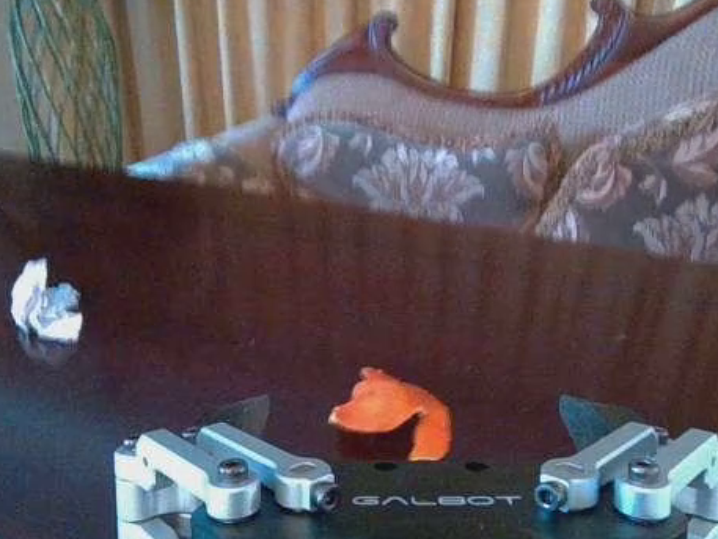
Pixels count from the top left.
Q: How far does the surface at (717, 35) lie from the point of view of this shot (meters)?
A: 1.327 meters
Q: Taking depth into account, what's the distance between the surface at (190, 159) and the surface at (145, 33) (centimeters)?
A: 137.6 centimeters
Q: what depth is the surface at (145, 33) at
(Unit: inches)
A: 99.4 inches
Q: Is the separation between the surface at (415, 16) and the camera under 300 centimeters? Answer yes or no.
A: yes
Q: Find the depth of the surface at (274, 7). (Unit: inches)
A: 90.3 inches
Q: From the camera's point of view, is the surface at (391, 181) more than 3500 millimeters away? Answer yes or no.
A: no
